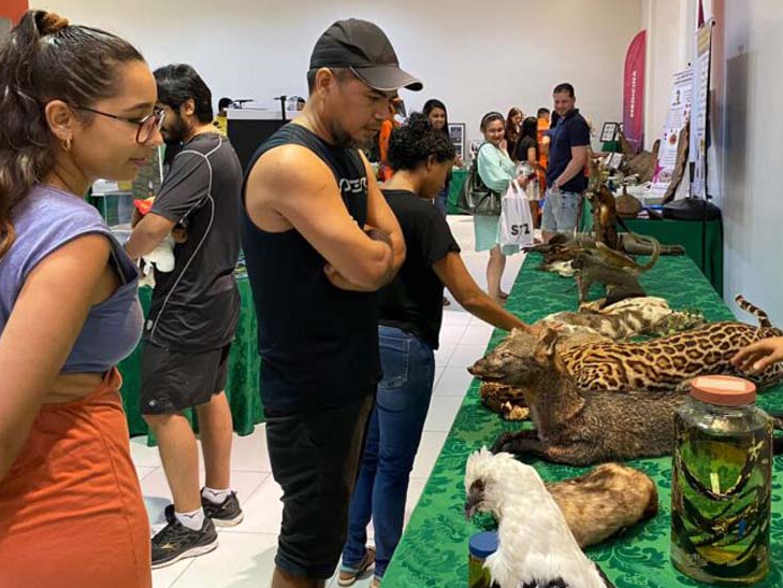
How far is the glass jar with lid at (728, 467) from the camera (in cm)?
108.6
